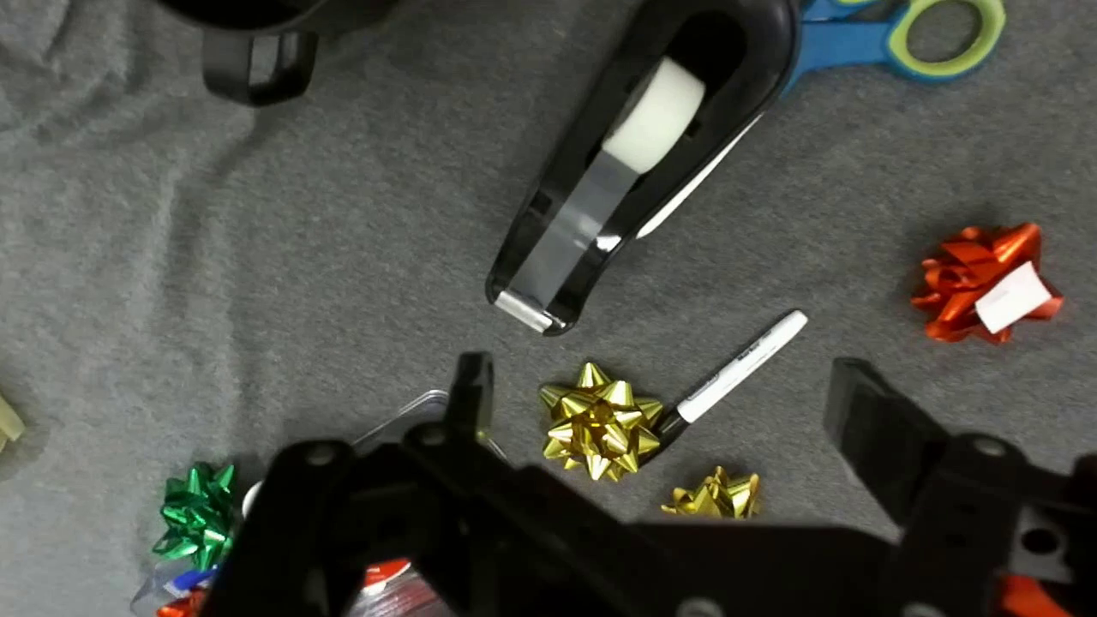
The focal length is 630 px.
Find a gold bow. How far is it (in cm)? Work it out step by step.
Position in the image: (603, 418)
Opposite edges: (539, 393), (646, 453)
Span in the image = sqrt((646 - 539)**2 + (453 - 393)**2) = 123 px
Actual span ~ 7.0 cm
Depth = focal length * actual span / span in the image = 630 * 7.0 / 123 = 35.9 cm
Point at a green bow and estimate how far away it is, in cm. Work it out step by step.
Position in the image: (195, 511)
Opposite edges: (190, 556), (208, 464)
Span in the image = sqrt((208 - 190)**2 + (556 - 464)**2) = 94 px
Actual span ~ 5.8 cm
Depth = focal length * actual span / span in the image = 630 * 5.8 / 94 = 38.9 cm
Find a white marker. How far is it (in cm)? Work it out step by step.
Position in the image: (775, 339)
Opposite edges: (659, 437), (802, 313)
Span in the image = sqrt((802 - 659)**2 + (437 - 313)**2) = 189 px
Actual span ~ 10.5 cm
Depth = focal length * actual span / span in the image = 630 * 10.5 / 189 = 35.0 cm
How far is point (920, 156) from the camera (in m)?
0.305
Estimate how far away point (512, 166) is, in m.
0.312
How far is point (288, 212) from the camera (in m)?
0.323
